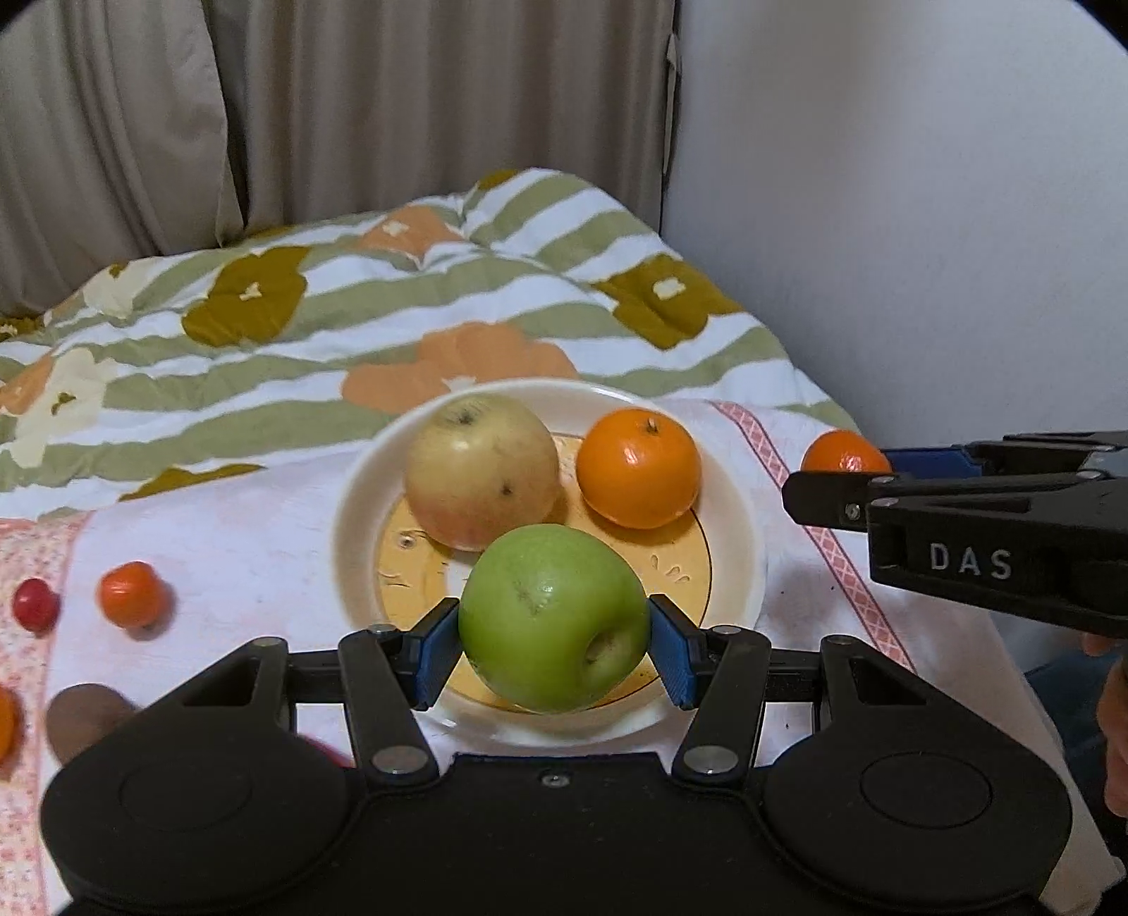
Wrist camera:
Q: Compared with the yellow apple at pixel <483, 462>, does the green apple at pixel <554, 611> need the focus ring turned more toward minimum focus? Return JSON.
A: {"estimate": "yes"}
Q: Left or right: which direction should I push the plate at pixel <393, 573> to close its gap with the photo's centre line? Return JSON.
A: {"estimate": "right"}
Q: To stretch a string straight from the camera to one object, which needs the shorter string, the yellow apple at pixel <483, 462> or the green apple at pixel <554, 611>? Return JSON.
A: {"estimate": "the green apple"}
